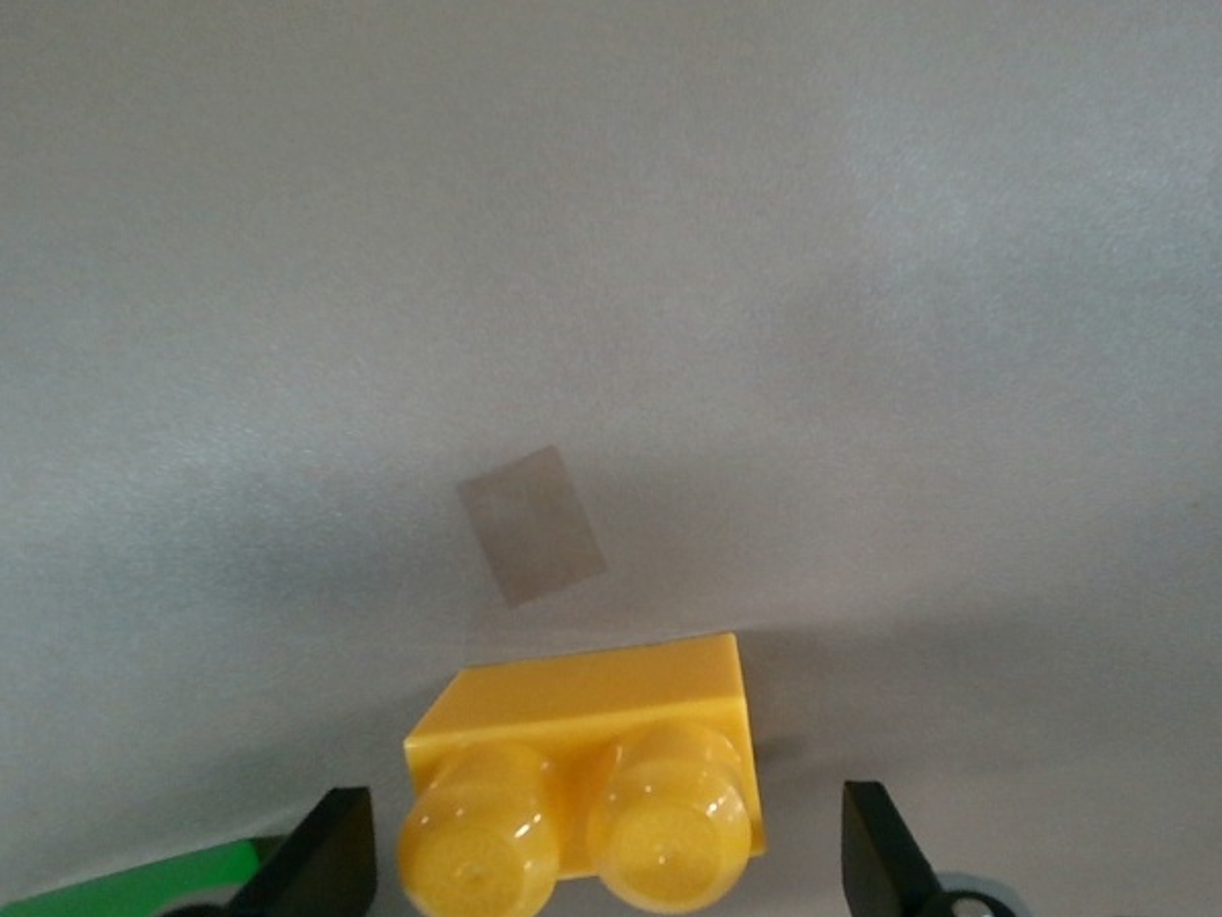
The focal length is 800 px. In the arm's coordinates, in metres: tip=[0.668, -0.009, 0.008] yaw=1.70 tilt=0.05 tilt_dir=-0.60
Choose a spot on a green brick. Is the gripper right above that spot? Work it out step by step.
Green brick: pixel (123, 901)
Going straight down, the gripper lands at: (611, 800)
Gap right in the image ~ -0.109 m
Gap up in the image ~ -0.025 m
Image right, in the arm's axes = (cos(yaw), sin(yaw)) = (cos(1.70), sin(1.70)) = (-0.129, 0.992)
Image up, in the arm's axes = (-sin(yaw), cos(yaw)) = (-0.992, -0.129)
Move = gap right * image right + gap up * image up = -0.109 * (-0.129, 0.992) + (-0.025) * (-0.992, -0.129) = (0.039, -0.105) m
Target = tip + move = (0.668, -0.009) + (0.039, -0.105) = (0.707, -0.114) m
Length of the move = sqrt(0.039**2 + (-0.105)**2) = 0.112 m
Lined up (within 0.02 m)? 0.112 >= 0.02, so no
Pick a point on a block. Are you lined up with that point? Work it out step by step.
Block: pixel (584, 789)
Going straight down, the gripper lands at: (611, 800)
Gap right in the image ~ -0.002 m
Gap up in the image ~ 0.014 m
Image right, in the arm's axes = (cos(yaw), sin(yaw)) = (cos(1.70), sin(1.70)) = (-0.129, 0.992)
Image up, in the arm's axes = (-sin(yaw), cos(yaw)) = (-0.992, -0.129)
Move = gap right * image right + gap up * image up = -0.002 * (-0.129, 0.992) + 0.014 * (-0.992, -0.129) = (-0.014, -0.004) m
Target = tip + move = (0.668, -0.009) + (-0.014, -0.004) = (0.654, -0.013) m
Length of the move = sqrt((-0.014)**2 + (-0.004)**2) = 0.015 m
Lined up (within 0.02 m)? 0.015 < 0.02, so yes
